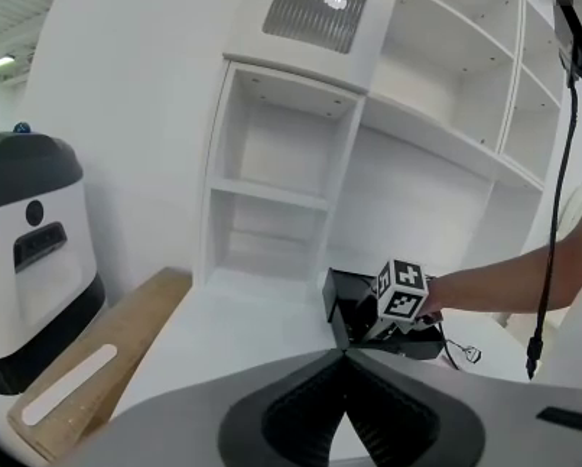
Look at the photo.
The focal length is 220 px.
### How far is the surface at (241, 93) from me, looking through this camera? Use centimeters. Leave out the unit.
47.5

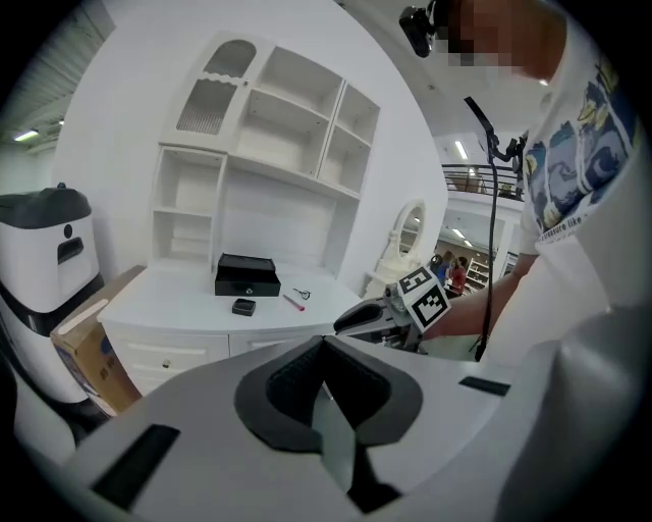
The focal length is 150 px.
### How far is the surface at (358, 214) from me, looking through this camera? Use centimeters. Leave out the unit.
86.6

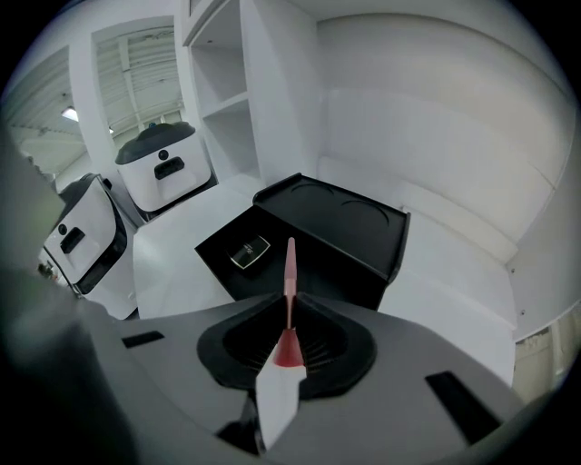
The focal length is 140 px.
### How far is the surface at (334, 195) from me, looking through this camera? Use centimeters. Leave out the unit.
24.7

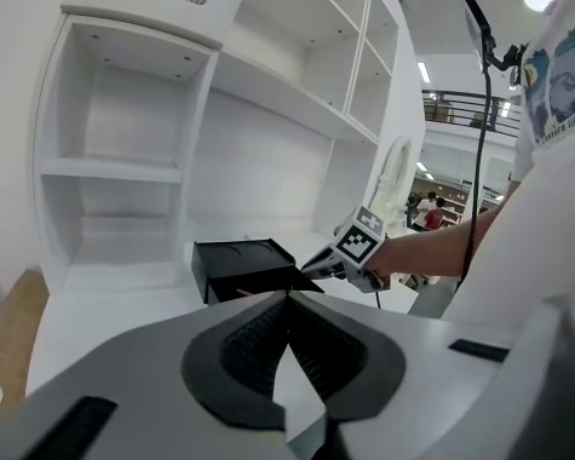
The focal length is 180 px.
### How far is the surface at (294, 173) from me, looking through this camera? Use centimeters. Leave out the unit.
76.8

